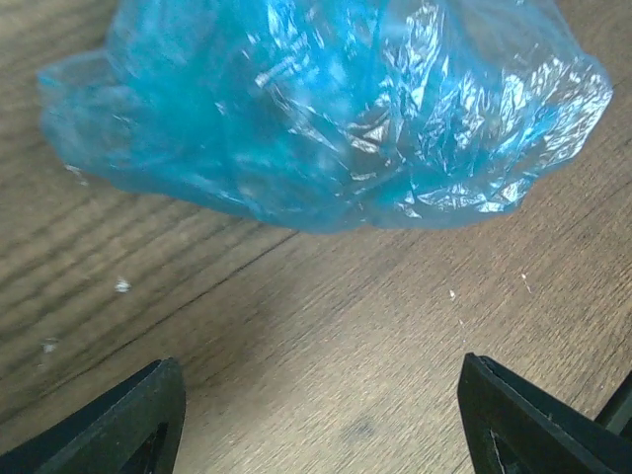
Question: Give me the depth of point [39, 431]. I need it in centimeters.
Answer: 14.2 centimeters

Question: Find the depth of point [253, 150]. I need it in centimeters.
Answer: 11.8 centimeters

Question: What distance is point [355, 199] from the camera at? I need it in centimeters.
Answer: 13.2 centimeters

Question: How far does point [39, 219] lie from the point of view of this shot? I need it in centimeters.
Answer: 15.6 centimeters

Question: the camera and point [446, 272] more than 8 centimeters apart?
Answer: Yes

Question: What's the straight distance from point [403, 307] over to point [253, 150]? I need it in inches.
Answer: 4.5 inches

